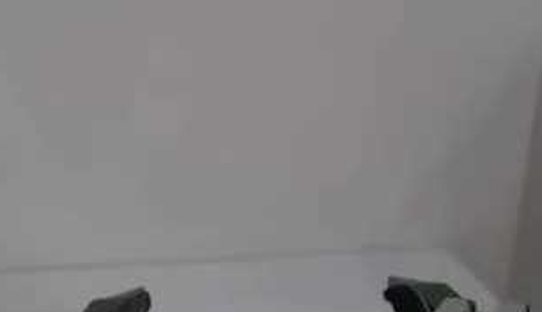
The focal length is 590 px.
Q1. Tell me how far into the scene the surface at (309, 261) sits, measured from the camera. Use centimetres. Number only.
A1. 64.0

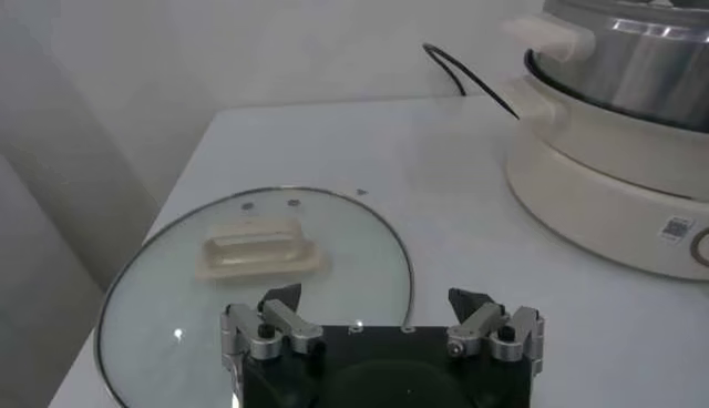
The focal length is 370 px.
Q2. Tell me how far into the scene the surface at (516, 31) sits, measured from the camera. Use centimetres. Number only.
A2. 31.6

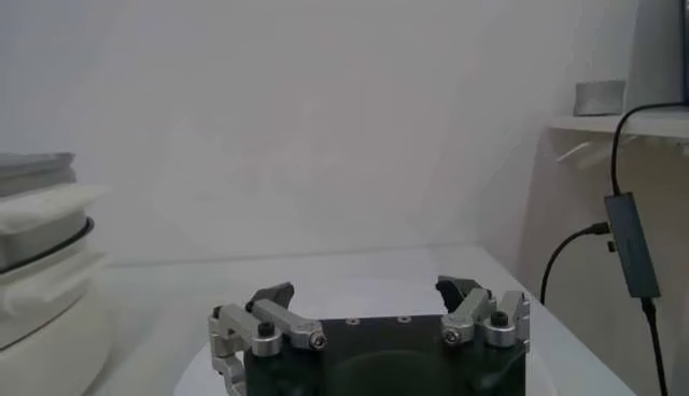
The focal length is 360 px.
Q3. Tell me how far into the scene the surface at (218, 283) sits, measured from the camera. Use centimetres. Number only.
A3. 55.7

